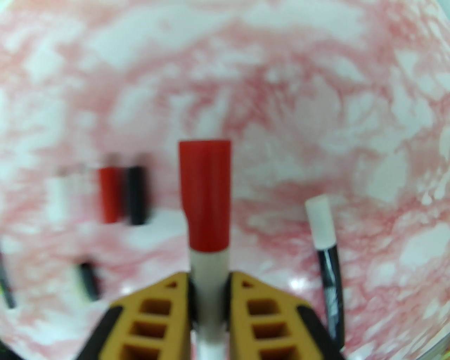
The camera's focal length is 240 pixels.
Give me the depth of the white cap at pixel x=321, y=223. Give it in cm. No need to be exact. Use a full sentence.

The white cap at pixel x=321, y=223 has a depth from the camera of 13 cm.

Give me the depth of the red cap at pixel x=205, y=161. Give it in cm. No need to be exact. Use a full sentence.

The red cap at pixel x=205, y=161 has a depth from the camera of 7 cm.

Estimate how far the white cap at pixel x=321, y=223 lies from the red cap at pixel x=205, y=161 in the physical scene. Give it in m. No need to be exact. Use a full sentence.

The distance separating the red cap at pixel x=205, y=161 and the white cap at pixel x=321, y=223 is roughly 0.09 m.

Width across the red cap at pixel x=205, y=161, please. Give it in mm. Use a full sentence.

The red cap at pixel x=205, y=161 measures 16 mm across.

